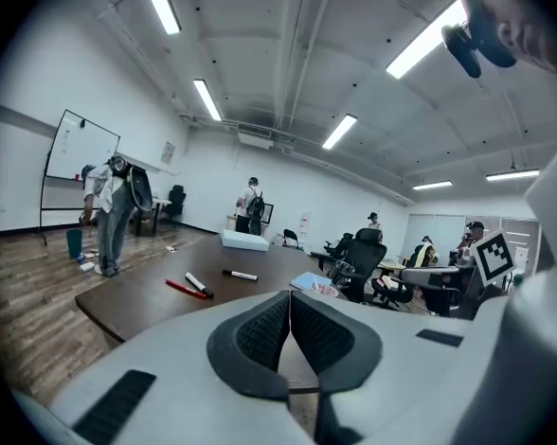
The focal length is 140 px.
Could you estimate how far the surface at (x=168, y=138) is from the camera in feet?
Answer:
10.1
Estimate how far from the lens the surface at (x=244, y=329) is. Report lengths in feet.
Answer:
0.2
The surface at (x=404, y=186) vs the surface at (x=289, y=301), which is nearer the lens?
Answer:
surface at (x=289, y=301)
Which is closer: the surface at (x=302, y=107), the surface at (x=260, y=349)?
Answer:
surface at (x=260, y=349)
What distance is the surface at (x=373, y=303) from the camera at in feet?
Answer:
5.6
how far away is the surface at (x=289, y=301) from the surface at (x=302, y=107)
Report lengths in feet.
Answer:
12.9
